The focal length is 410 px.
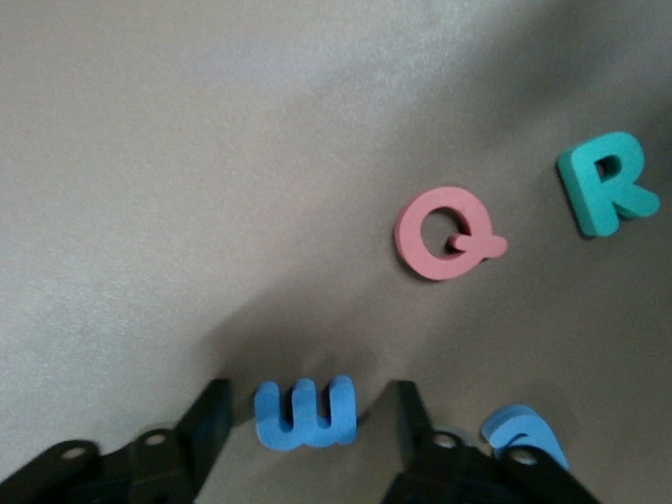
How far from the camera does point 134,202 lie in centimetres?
14.1

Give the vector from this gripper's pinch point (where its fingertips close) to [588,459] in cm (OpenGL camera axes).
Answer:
(11.3, -2.2, -0.2)

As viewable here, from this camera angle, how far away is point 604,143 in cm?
14.2

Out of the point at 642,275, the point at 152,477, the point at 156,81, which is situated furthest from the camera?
the point at 642,275

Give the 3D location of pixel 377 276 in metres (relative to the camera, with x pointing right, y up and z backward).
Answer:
(0.014, -0.007, -0.151)

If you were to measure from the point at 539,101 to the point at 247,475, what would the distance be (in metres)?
0.179

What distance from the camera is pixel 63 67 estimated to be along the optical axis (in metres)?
0.134

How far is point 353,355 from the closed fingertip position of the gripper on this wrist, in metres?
0.031

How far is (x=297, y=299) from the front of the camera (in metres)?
0.150

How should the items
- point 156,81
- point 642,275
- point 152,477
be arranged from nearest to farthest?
point 152,477 < point 156,81 < point 642,275

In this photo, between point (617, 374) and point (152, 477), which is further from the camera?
point (617, 374)

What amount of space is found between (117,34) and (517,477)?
0.575 feet

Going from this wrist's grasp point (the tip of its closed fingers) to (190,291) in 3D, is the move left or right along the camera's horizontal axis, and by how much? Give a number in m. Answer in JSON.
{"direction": "left", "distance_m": 0.043}

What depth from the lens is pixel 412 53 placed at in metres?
0.140

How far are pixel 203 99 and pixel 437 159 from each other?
84 millimetres

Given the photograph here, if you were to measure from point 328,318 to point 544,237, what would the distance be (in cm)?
8.7

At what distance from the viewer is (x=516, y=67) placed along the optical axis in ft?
0.469

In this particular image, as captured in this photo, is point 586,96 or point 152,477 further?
point 586,96

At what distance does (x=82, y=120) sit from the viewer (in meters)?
0.136

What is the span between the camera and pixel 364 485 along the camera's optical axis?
0.533 ft

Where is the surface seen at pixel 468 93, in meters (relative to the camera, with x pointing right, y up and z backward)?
(0.046, 0.058, -0.143)

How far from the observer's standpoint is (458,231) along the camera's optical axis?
0.492 feet

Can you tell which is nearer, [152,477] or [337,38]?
[152,477]

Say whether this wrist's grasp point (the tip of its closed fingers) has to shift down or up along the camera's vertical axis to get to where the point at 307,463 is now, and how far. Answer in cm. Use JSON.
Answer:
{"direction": "down", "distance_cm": 1.9}

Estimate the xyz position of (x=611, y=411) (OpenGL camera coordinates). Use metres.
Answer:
(0.111, -0.063, -0.164)

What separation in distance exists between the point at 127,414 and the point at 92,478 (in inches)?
2.11
